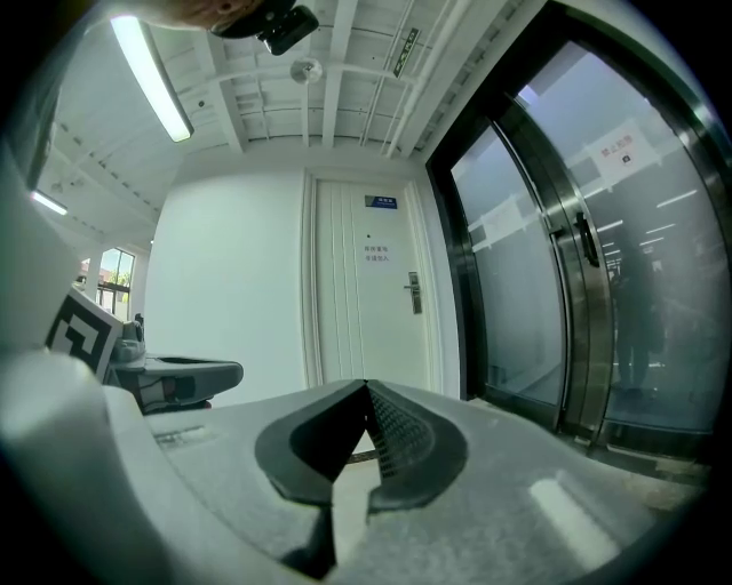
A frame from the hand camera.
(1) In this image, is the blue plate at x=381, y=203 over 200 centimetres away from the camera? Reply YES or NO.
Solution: NO
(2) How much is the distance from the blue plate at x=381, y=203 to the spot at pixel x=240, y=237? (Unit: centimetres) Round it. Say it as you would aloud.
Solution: one hundred fourteen centimetres
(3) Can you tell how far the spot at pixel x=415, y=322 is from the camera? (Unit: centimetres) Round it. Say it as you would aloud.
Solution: one hundred twenty-seven centimetres
